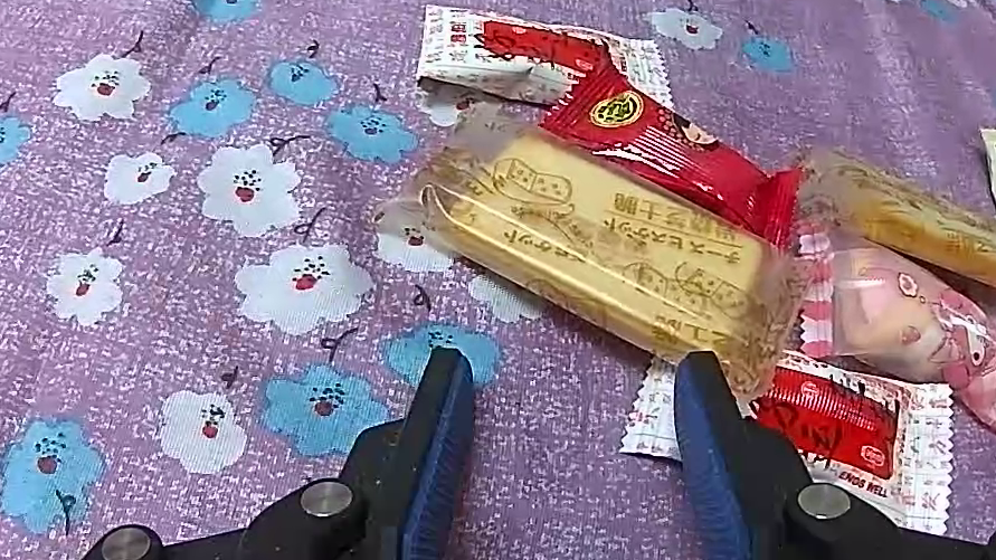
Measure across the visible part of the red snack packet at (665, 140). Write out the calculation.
Physical span: about 6.5 cm
Edges: (570, 90), (793, 208)
Span in pixels = sqrt((793 - 570)^2 + (208 - 90)^2) = 252 px
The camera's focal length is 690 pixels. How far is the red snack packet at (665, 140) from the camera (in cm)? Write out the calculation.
Distance from the camera = focal length * physical span / span in pixels = 690 * 6.5 / 252 = 17.8 cm
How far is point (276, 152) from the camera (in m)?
0.151
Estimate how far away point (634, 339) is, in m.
0.135
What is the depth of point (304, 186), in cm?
14.7
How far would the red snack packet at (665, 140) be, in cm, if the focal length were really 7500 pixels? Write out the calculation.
Distance from the camera = focal length * physical span / span in pixels = 7500 * 6.5 / 252 = 193.5 cm
